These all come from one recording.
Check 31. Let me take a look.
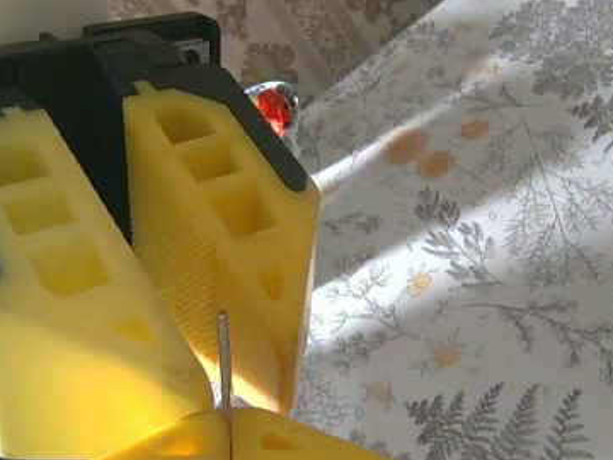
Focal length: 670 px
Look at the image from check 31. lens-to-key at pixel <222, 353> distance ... 107 mm.
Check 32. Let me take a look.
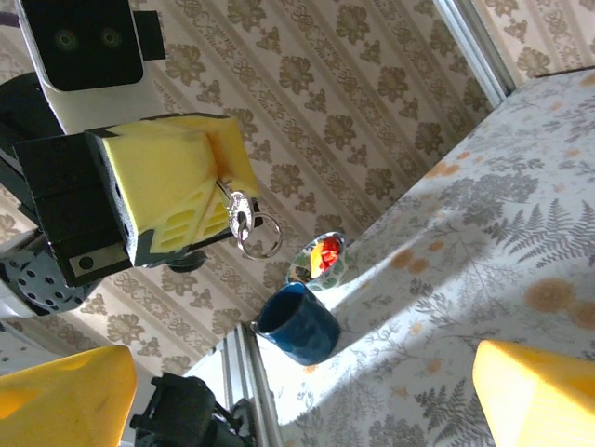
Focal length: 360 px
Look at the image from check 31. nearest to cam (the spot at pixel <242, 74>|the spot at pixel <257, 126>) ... The spot at pixel <257, 126>.
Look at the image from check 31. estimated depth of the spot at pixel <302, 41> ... 701 mm.
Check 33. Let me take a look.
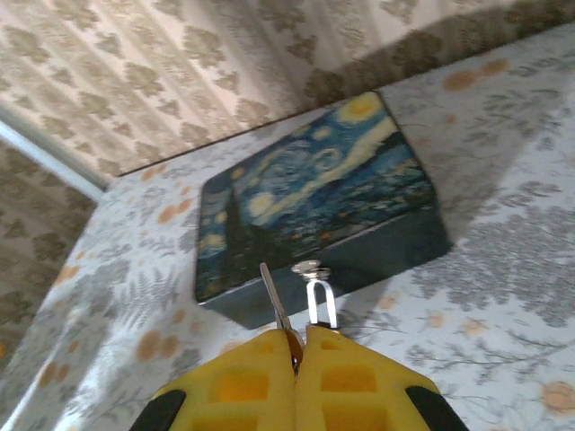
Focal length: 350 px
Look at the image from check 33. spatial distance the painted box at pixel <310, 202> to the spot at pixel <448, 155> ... 175 mm.
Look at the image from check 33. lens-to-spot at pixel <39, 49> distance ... 587 mm.
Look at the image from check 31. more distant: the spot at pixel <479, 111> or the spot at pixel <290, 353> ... The spot at pixel <479, 111>.
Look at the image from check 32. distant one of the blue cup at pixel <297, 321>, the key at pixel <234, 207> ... The blue cup.
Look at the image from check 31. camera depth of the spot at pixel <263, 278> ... 111 mm.
